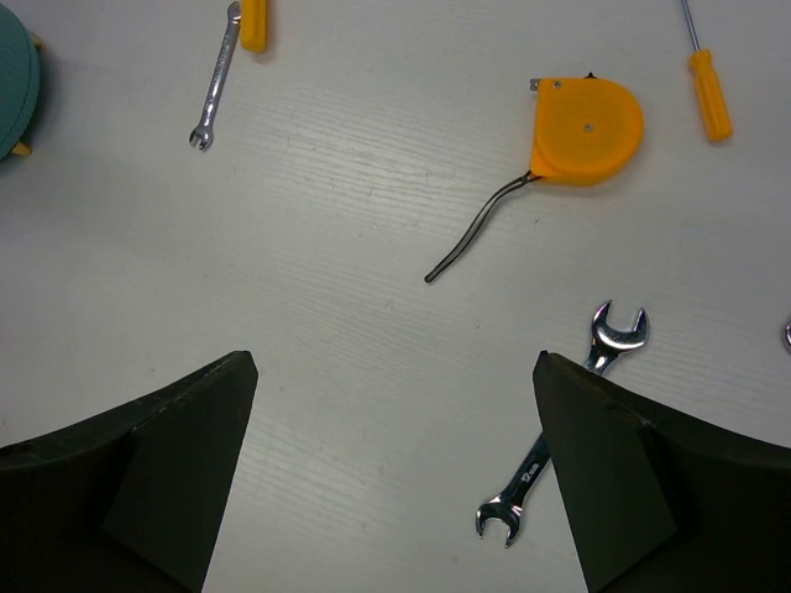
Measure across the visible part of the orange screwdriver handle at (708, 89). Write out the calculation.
Real size ≈ 5.1 cm
Edge pixels: (698, 50), (722, 140)
Size in the image = √((722 − 698)² + (140 − 50)²) = 93 px
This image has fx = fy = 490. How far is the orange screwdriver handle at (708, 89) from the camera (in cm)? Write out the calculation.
Distance from the camera = focal length × real size ÷ size in the image = 490 × 5.1 ÷ 93 = 26.9 cm
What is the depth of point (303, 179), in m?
0.315
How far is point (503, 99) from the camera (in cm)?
29.0
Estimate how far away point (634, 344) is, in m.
0.256
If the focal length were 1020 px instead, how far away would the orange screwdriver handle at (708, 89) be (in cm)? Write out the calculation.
Distance from the camera = focal length × real size ÷ size in the image = 1020 × 5.1 ÷ 93 = 55.9 cm
